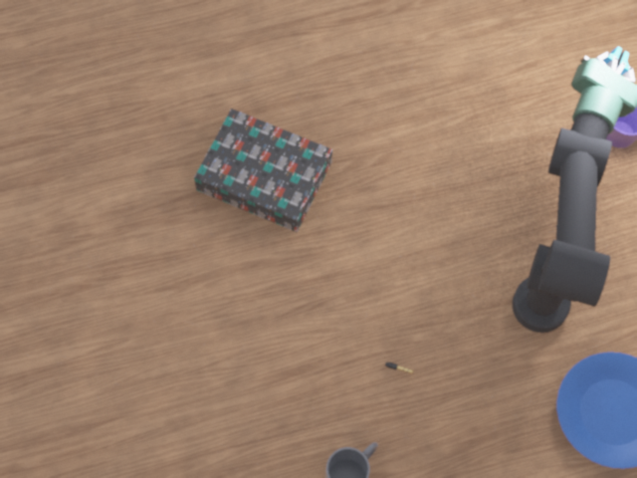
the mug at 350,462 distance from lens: 7.2 feet
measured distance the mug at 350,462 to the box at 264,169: 1.9 feet
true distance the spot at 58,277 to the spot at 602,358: 3.3 feet
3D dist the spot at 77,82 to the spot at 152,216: 1.1 feet
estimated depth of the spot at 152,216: 7.8 feet
